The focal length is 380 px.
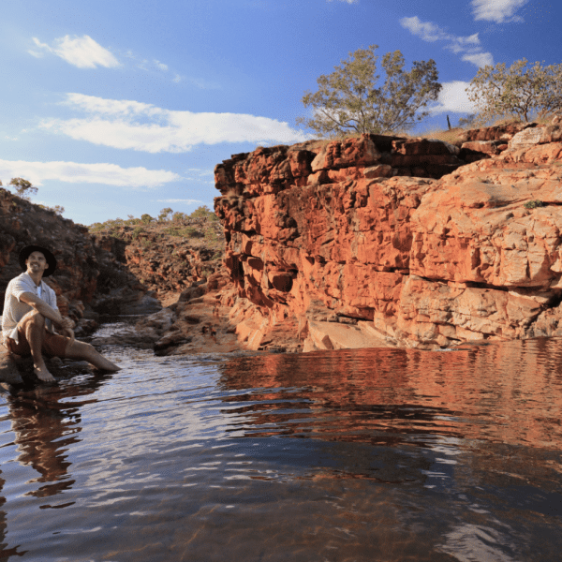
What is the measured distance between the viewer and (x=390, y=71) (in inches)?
1115

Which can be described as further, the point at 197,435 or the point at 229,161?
the point at 229,161

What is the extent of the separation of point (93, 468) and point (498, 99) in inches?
1139

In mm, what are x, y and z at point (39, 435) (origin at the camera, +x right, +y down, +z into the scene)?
(-2465, 1575, 3920)

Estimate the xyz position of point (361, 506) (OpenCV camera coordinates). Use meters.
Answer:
(0.47, 1.32, 2.25)

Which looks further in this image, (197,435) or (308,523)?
(197,435)

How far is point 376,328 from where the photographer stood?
18.4 m

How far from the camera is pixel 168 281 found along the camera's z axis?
2569 inches

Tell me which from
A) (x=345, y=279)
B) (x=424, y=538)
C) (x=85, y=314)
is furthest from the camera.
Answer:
(x=85, y=314)

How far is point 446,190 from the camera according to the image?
1559 centimetres

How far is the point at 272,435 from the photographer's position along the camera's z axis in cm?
362

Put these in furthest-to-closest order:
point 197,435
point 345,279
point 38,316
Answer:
1. point 345,279
2. point 38,316
3. point 197,435

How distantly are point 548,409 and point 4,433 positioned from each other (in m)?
5.87

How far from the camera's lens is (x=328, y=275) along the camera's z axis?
68.8 feet

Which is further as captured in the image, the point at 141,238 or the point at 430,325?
the point at 141,238

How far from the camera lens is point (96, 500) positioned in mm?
2438

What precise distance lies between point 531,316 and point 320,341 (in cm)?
897

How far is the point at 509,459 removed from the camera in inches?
112

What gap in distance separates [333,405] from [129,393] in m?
3.31

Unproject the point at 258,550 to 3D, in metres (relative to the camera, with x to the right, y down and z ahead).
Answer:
(-0.11, 1.33, 1.90)

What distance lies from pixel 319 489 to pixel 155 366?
8.09 m

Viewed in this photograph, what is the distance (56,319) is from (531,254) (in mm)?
13673

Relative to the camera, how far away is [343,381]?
6.64 meters
